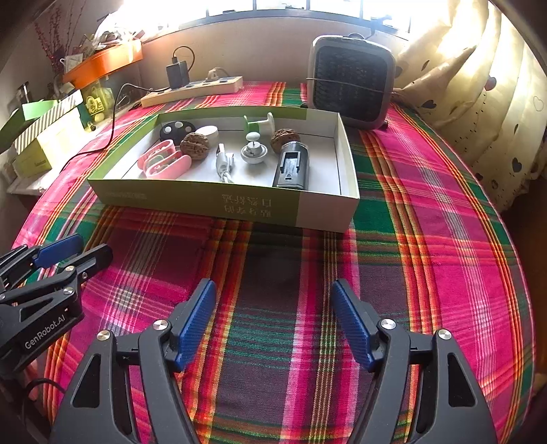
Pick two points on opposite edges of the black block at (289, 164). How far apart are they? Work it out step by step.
Actual size ≈ 2.5 cm
Edge pixels: (278, 163), (309, 166)
Size in the image = sqrt((309 - 278)^2 + (166 - 163)^2) = 31 px
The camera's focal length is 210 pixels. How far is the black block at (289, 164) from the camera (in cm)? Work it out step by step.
Depth = focal length * actual size / size in the image = 210 * 2.5 / 31 = 16.9 cm
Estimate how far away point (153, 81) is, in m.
0.47
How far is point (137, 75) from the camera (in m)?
0.43
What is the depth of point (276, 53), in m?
0.41
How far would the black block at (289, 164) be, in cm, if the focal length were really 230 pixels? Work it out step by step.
Depth = focal length * actual size / size in the image = 230 * 2.5 / 31 = 18.5 cm
